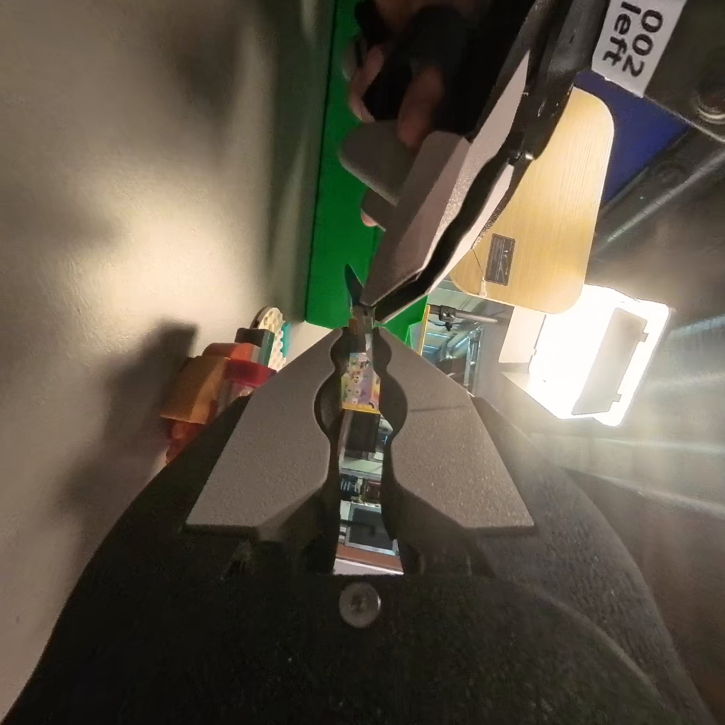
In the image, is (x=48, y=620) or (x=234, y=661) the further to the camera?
(x=48, y=620)

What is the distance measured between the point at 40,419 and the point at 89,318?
0.025m

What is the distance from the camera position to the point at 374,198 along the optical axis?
0.587 ft

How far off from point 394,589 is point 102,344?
0.294ft

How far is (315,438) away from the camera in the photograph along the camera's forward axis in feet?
0.274

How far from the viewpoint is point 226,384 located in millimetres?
125

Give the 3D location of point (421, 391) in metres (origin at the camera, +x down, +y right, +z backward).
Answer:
(0.008, 0.016, -0.098)

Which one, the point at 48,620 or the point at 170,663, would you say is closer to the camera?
the point at 170,663

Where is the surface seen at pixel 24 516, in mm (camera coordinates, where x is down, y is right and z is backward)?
(34, -75, -77)

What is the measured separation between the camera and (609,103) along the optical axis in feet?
4.359

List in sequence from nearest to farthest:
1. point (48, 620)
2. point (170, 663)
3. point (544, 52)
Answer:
point (170, 663)
point (48, 620)
point (544, 52)

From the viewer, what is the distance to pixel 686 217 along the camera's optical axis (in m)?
2.944

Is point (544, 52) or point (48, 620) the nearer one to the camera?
point (48, 620)

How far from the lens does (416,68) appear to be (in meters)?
0.128

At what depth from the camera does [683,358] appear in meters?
2.248

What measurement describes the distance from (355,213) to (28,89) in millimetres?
228

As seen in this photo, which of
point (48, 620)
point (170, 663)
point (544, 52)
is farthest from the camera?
point (544, 52)

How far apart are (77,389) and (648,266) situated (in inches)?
168.28

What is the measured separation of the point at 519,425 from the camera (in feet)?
15.240

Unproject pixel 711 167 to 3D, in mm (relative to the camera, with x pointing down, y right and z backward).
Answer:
(-1308, 2343, -2350)

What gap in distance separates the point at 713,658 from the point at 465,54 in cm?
377.2

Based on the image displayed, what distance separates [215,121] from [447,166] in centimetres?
8.2

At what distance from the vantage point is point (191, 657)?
4.5cm
